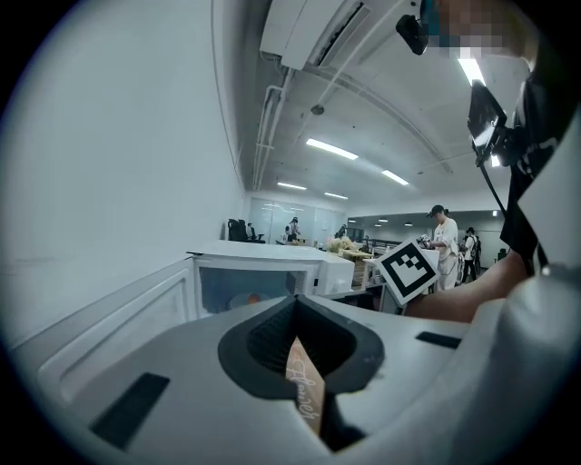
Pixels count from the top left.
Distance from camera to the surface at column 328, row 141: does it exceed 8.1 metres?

nope

